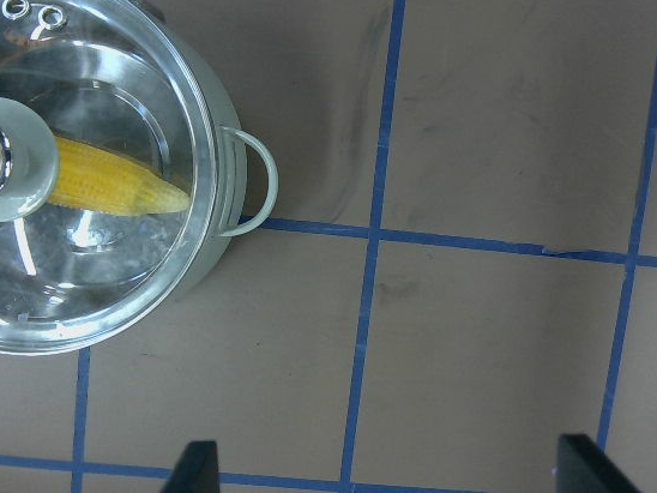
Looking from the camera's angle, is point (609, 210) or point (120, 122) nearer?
point (120, 122)

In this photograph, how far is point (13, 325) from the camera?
37.6 centimetres

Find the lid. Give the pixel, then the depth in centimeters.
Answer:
(86, 268), 41.7 centimeters

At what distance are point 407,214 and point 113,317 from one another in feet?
0.825

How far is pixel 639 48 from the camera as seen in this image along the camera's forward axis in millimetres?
470

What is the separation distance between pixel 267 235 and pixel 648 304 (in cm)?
35.0

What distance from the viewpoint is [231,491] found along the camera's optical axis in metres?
0.513

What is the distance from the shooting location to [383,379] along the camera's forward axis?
1.645ft

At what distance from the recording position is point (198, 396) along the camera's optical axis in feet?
1.646

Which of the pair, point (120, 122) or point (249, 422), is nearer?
point (120, 122)

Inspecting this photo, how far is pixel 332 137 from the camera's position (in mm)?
476

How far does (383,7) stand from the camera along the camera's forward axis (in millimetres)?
464

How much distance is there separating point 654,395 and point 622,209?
0.177m

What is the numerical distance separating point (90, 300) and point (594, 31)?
18.05 inches

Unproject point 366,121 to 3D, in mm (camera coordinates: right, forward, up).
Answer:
(33, 475, 107)

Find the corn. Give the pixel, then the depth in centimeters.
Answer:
(125, 184), 39.5 centimeters

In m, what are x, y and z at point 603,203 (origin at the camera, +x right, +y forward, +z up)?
(0.245, 0.485, 0.038)

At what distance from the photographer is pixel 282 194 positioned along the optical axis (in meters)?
0.482

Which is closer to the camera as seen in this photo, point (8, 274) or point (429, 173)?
point (8, 274)
